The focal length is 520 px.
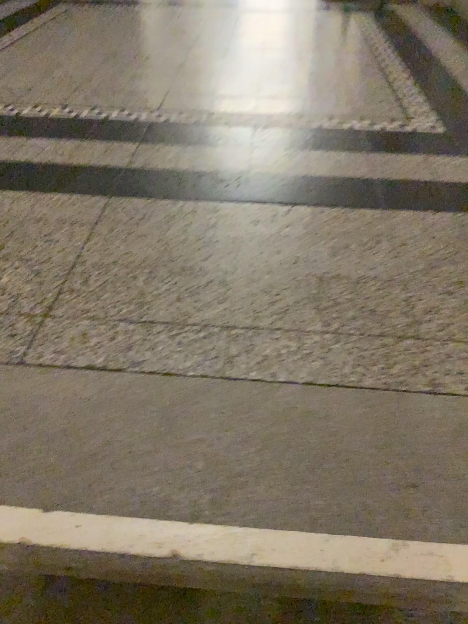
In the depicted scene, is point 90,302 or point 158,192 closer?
point 90,302

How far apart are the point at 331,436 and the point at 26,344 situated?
645mm

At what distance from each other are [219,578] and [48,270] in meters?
0.84

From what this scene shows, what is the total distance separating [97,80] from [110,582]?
2.34 m

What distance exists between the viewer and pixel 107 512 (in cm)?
79

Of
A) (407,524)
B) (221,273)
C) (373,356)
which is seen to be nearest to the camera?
(407,524)

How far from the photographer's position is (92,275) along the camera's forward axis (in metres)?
1.25

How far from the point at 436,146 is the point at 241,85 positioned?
1.02m

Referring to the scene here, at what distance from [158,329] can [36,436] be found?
1.08ft

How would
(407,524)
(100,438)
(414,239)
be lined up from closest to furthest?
(407,524) < (100,438) < (414,239)

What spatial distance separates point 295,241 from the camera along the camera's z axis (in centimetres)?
139

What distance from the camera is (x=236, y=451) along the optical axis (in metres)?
0.87

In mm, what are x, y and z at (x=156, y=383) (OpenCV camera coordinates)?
(-145, 145, 973)

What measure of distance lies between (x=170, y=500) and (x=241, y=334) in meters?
0.40

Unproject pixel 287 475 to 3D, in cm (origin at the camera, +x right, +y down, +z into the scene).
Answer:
(9, 27, 82)

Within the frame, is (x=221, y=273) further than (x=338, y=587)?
Yes

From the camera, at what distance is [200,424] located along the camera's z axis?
2.98 feet

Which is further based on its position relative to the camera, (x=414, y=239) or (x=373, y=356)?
(x=414, y=239)

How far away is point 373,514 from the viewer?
79 cm

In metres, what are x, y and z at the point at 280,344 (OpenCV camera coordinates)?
(0.10, 0.08, 1.06)

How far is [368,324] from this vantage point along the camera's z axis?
1112 millimetres

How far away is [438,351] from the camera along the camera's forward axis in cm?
105

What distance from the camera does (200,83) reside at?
8.18 ft
